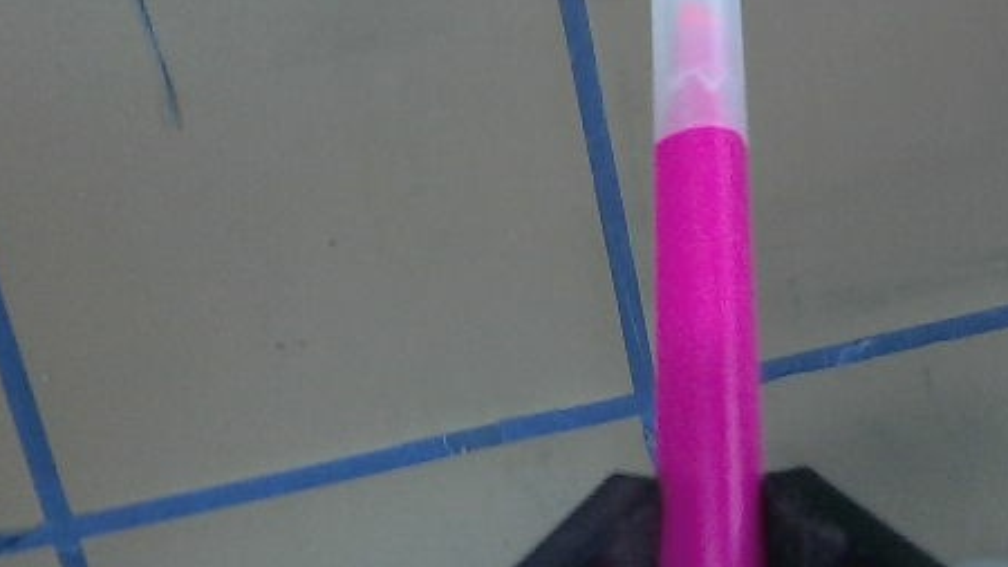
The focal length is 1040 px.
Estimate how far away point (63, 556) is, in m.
0.415
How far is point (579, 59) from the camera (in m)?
0.405
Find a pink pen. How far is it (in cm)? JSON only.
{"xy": [711, 462], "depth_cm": 14.4}
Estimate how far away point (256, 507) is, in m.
0.422
